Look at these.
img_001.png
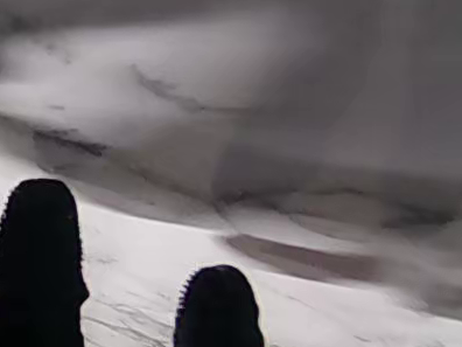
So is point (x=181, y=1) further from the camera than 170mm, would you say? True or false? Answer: false
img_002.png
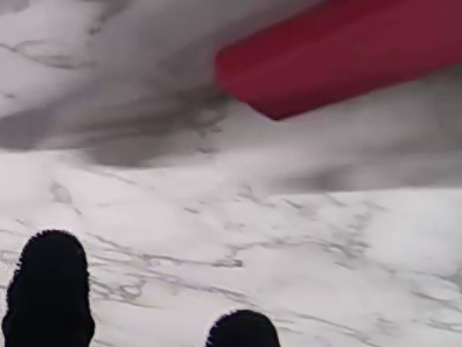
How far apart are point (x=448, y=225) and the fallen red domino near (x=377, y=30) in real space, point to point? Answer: Close to 106mm.
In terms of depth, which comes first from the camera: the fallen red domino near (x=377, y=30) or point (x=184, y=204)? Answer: That's the fallen red domino near (x=377, y=30).
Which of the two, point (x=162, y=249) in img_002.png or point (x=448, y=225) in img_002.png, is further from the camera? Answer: Looks like point (x=162, y=249) in img_002.png.
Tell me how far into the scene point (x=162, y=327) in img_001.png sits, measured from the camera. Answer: It's about 287mm away.
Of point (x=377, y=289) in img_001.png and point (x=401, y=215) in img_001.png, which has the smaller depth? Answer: Point (x=401, y=215) in img_001.png is closer to the camera.
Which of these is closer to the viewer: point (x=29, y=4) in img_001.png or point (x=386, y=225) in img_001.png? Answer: Point (x=29, y=4) in img_001.png.
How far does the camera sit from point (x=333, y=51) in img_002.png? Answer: Roughly 111mm from the viewpoint.
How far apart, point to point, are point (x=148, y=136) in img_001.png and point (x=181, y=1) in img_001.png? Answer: They're about 37mm apart.
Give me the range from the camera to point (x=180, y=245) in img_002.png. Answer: Its depth is about 228mm.
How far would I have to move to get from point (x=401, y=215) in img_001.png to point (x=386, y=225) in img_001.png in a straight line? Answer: approx 6mm
